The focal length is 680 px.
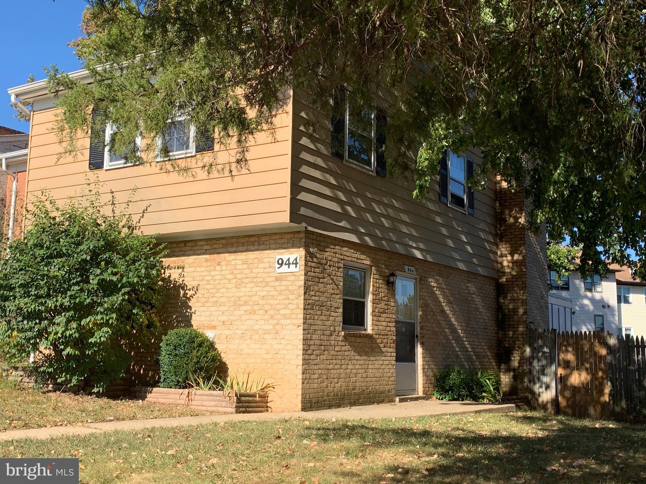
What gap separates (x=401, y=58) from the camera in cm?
738

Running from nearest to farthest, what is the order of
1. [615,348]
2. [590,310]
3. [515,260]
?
1. [615,348]
2. [515,260]
3. [590,310]

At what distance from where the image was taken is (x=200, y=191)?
11.9 metres

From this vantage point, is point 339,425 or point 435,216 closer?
point 339,425

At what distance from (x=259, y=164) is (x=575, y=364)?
7.44 meters

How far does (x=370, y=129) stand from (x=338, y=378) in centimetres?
487

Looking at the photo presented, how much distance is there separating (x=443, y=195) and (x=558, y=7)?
8.38m

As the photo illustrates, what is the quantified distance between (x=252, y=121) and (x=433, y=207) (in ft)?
24.2

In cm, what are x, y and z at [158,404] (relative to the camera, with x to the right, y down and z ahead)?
(-262, 258, 1080)

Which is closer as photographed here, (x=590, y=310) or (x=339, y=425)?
(x=339, y=425)

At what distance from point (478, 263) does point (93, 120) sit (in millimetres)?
10952

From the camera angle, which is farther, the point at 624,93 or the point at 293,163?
the point at 293,163

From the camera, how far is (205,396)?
10.6m

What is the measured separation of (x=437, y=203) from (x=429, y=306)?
231cm

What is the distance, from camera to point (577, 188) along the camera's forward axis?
13.0 meters

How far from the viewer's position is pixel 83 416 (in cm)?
925

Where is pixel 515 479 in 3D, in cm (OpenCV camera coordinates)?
(169, 209, 597)

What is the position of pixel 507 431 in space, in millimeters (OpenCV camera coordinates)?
(2513, 2586, 9273)

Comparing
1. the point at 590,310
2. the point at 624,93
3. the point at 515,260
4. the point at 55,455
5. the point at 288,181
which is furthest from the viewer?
the point at 590,310

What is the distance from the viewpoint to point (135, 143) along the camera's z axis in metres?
8.02

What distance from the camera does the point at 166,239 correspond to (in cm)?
1255

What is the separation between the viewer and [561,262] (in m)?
29.2

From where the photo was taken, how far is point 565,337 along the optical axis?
45.3 ft
